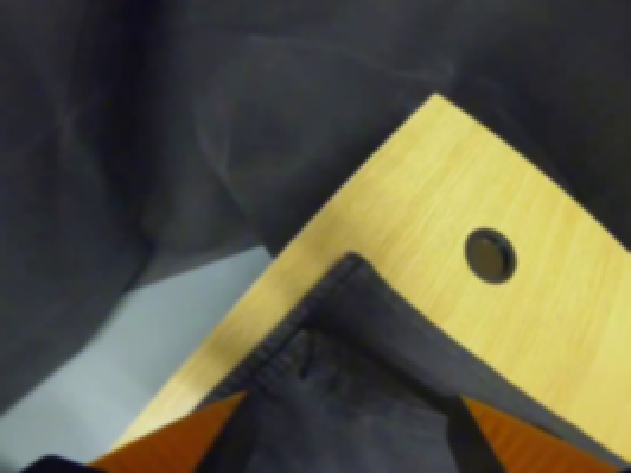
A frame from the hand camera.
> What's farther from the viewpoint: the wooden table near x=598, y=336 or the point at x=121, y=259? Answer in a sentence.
The point at x=121, y=259 lies farther out.
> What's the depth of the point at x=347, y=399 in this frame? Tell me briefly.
About 23.3 cm.
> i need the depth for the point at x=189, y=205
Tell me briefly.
Approximately 80.3 cm.
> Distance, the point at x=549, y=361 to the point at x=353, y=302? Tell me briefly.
Best guess: 18.6 cm.
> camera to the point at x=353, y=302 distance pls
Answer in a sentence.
The camera is 25.1 cm from the point at x=353, y=302.
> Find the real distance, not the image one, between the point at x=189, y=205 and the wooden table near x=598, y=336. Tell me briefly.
roughly 78.1 cm
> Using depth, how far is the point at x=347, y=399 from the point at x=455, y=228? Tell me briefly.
Roughly 17.4 cm in a straight line.
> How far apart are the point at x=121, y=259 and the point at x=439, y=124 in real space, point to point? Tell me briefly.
Close to 74.6 cm.
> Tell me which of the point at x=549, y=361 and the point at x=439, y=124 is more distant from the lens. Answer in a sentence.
My answer is the point at x=439, y=124.
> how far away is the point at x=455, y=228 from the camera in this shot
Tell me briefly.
Estimated at 29.4 cm.
